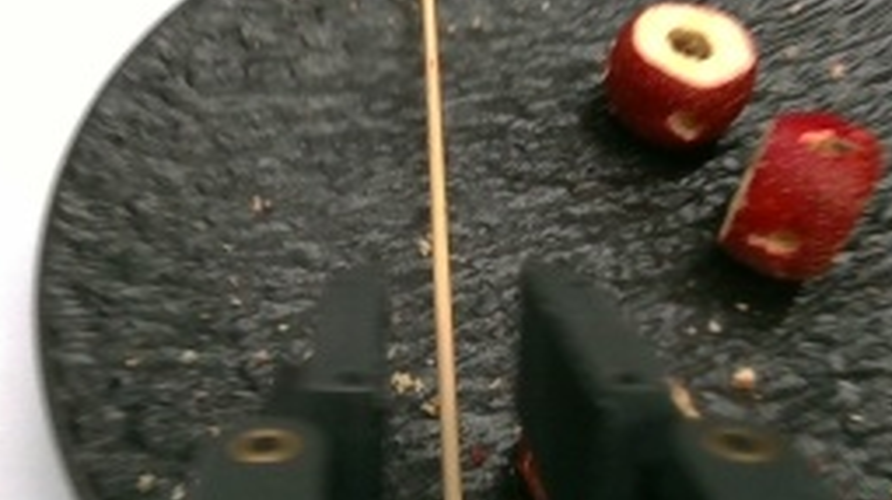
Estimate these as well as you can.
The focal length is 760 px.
### How broad is the fruit @ (680, 64)?
3.0cm

